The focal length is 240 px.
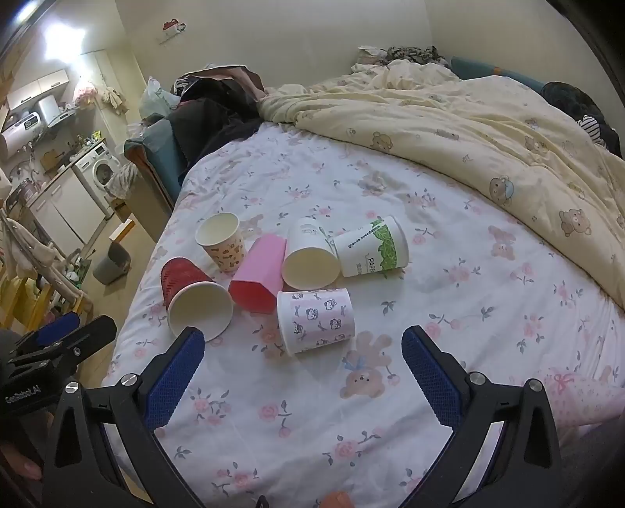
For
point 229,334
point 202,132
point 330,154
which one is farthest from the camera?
point 202,132

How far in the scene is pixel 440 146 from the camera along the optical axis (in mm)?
366

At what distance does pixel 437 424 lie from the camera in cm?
15.6

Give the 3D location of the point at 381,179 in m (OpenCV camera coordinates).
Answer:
(0.151, -0.157, 0.432)

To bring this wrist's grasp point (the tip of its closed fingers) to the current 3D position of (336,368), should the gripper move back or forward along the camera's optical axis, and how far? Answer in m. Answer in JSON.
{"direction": "forward", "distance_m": 0.101}

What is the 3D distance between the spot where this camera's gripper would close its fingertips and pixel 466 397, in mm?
91

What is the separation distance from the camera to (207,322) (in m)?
0.288

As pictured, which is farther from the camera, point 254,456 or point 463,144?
point 463,144

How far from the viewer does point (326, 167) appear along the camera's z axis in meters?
0.507

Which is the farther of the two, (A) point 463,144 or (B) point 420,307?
(A) point 463,144

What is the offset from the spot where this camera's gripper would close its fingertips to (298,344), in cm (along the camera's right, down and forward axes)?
(-0.5, 4.3, 8.9)

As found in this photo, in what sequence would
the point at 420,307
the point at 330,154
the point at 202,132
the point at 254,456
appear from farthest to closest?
the point at 202,132 > the point at 330,154 > the point at 420,307 > the point at 254,456

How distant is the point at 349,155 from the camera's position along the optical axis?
52.2cm

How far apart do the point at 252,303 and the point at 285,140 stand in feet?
1.839

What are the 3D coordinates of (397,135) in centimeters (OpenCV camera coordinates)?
(20.0, -26.4, 42.9)

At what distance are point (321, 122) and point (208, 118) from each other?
1.684 ft

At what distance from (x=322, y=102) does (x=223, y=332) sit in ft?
2.260

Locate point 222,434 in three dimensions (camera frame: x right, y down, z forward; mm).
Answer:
(-84, 182, 193)

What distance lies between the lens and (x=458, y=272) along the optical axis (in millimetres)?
264

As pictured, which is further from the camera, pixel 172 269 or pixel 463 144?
pixel 463 144

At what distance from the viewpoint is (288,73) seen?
1.210 metres

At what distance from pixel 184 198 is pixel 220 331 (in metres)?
0.400

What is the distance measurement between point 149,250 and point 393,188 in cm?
147.4

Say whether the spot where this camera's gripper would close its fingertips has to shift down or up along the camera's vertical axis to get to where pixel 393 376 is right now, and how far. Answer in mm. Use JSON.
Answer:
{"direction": "down", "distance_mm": 79}

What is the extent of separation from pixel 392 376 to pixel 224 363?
190mm

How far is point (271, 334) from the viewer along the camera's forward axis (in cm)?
27.8

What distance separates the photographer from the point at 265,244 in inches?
12.36
